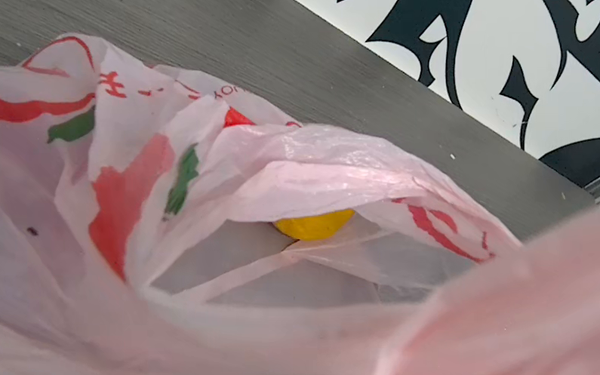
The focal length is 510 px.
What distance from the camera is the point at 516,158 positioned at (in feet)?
2.312

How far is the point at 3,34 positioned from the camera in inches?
11.50

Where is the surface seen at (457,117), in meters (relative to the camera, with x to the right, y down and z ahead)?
(0.206, -0.086, 0.652)

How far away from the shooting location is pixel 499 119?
74.6 centimetres

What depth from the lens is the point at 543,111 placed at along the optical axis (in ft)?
2.432

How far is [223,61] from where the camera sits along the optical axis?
1.336ft

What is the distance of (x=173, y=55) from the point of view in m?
0.375

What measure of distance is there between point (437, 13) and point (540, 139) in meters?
0.298

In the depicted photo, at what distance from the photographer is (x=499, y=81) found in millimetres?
693

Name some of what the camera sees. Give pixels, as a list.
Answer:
- small yellow-orange fruit (314, 222)

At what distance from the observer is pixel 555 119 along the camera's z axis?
29.78 inches

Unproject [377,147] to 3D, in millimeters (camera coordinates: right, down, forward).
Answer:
(28, -14, 181)

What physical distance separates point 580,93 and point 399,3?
0.326m
